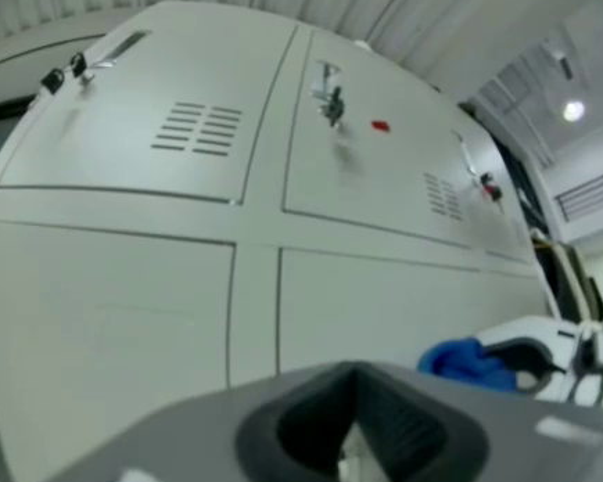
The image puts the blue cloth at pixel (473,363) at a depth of 10.2 centimeters.
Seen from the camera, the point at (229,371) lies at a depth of 11.7 centimeters.
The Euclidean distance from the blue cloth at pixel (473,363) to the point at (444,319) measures 7.2 centimeters.
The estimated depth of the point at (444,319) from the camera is 17.0 centimeters.
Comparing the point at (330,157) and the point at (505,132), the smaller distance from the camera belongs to the point at (330,157).
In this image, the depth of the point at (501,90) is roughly 214.8 centimeters.
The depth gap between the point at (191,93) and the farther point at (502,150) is 240.1 centimeters.
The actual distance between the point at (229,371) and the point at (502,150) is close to 474.0 centimeters.
